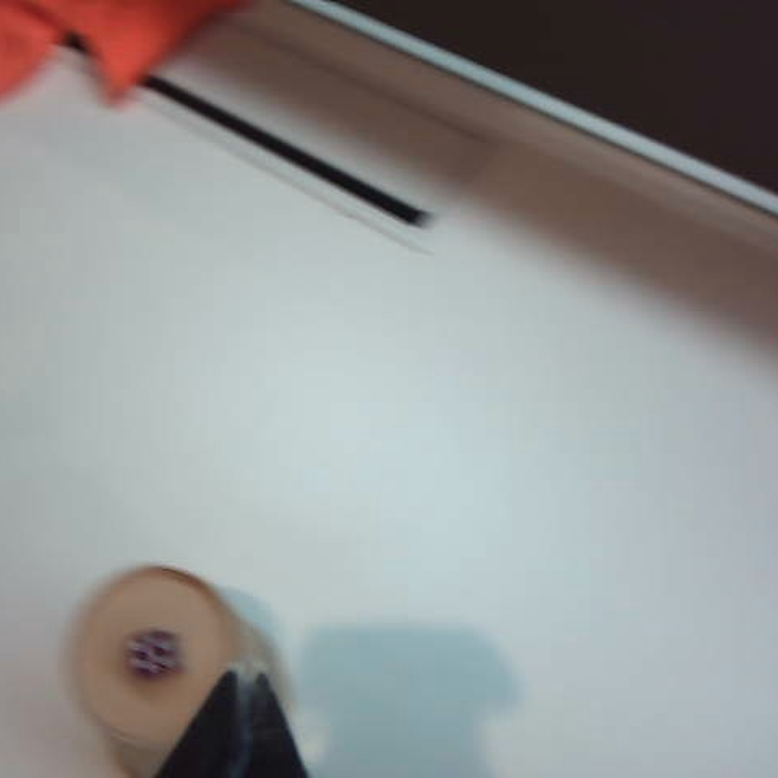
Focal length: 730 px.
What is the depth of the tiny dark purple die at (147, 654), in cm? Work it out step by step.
True size: about 1.6 cm
Edge pixels: (126, 659), (178, 648)
Size in pixels = sqrt((178 - 126)^2 + (659 - 648)^2) = 53 px
Distance = focal length * true size / size in pixels = 730 * 1.6 / 53 = 22.0 cm
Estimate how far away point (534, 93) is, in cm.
52.2
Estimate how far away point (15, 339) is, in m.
0.403
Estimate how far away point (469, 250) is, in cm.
44.7
